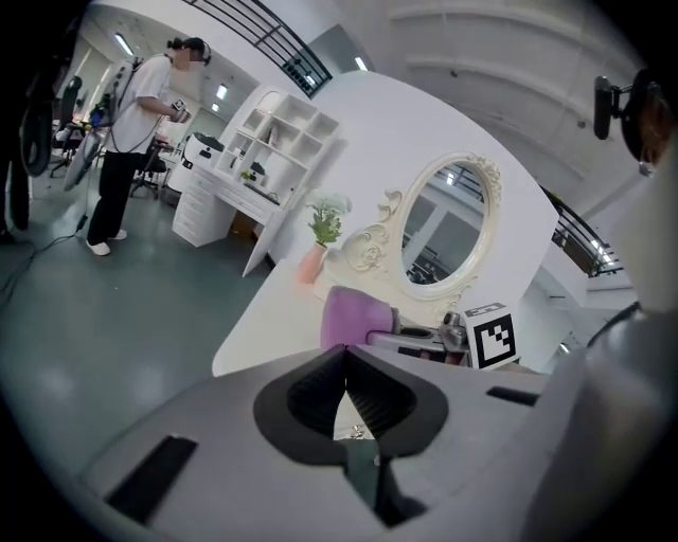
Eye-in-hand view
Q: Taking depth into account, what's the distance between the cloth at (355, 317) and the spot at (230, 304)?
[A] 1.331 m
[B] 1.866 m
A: A
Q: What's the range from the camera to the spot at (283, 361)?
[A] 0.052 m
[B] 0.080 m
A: B
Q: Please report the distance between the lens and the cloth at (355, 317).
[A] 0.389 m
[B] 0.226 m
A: B
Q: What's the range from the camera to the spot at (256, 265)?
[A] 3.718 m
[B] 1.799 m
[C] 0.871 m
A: B
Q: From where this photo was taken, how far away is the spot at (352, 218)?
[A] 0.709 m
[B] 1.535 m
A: B
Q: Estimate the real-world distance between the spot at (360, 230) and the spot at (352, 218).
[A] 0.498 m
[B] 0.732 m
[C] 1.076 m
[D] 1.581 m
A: C
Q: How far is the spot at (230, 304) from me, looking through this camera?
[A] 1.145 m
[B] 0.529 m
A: A
